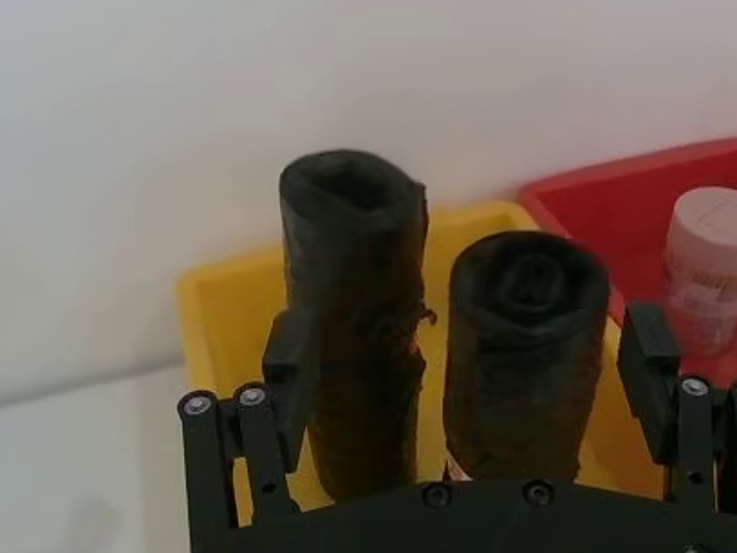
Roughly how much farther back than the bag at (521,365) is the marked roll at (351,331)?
6.9 centimeters
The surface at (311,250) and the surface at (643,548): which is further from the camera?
the surface at (311,250)
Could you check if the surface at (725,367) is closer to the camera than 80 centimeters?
yes
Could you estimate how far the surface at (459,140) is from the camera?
36.8 centimeters
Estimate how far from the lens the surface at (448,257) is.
39.5 centimeters
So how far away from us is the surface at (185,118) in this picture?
31.5 centimeters
